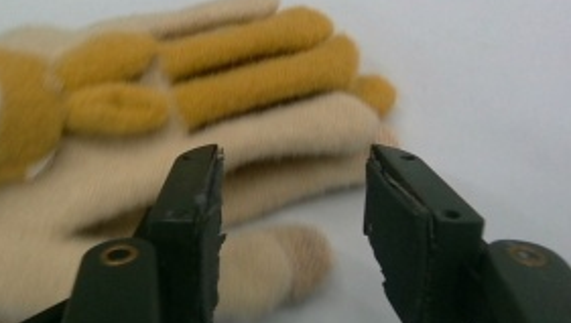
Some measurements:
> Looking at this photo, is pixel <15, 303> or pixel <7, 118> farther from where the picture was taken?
pixel <7, 118>
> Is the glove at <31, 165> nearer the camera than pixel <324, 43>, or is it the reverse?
the glove at <31, 165>
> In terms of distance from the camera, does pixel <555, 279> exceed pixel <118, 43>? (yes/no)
no
